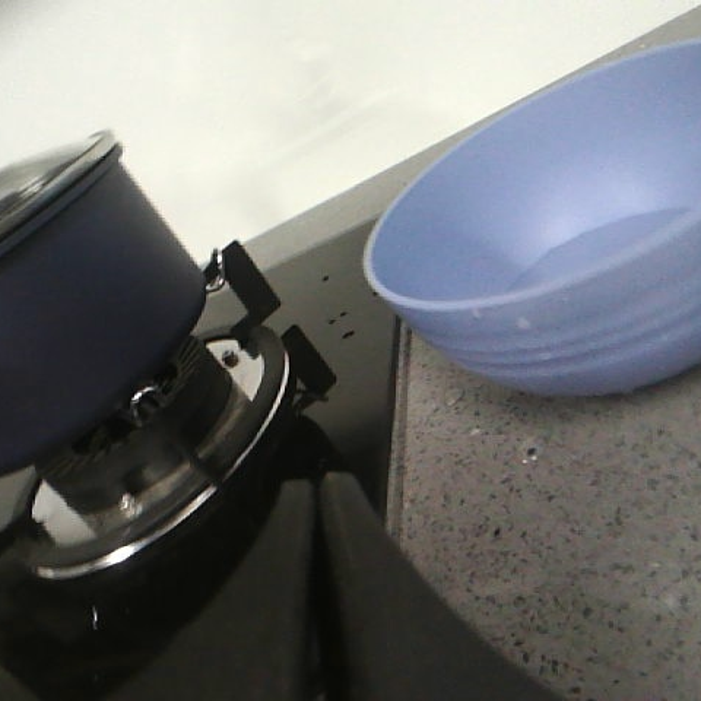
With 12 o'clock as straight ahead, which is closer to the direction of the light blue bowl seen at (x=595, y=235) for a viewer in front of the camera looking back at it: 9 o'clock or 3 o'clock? 9 o'clock
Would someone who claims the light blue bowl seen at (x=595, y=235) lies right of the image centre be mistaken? No
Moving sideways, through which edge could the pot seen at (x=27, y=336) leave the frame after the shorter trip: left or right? Left
